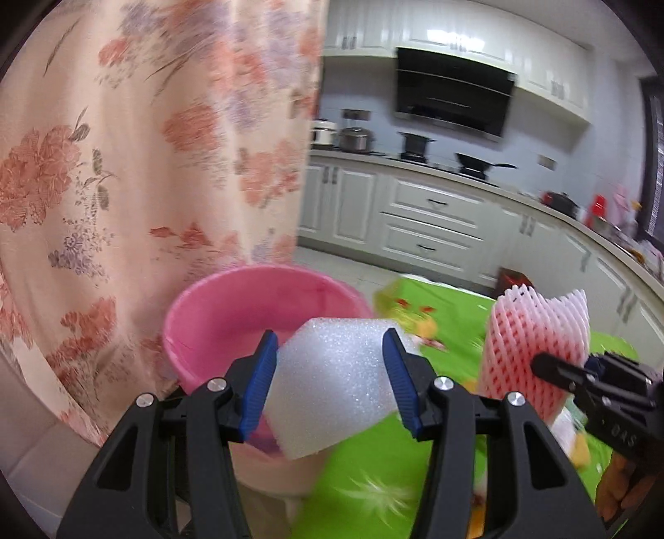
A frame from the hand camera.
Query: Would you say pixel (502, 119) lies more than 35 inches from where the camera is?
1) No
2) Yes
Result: 2) Yes
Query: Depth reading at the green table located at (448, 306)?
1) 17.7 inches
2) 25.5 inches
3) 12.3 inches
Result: 1) 17.7 inches
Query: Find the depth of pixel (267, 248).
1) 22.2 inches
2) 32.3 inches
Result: 1) 22.2 inches
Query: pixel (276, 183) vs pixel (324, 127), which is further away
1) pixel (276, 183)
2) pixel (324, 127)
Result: 2) pixel (324, 127)
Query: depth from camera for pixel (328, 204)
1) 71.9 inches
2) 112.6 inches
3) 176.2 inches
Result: 1) 71.9 inches
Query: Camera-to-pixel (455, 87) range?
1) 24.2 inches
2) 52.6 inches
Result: 2) 52.6 inches
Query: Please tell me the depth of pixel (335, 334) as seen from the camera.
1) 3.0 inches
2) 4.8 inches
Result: 2) 4.8 inches
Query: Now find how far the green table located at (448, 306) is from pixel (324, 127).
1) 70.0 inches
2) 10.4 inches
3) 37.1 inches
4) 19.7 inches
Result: 1) 70.0 inches
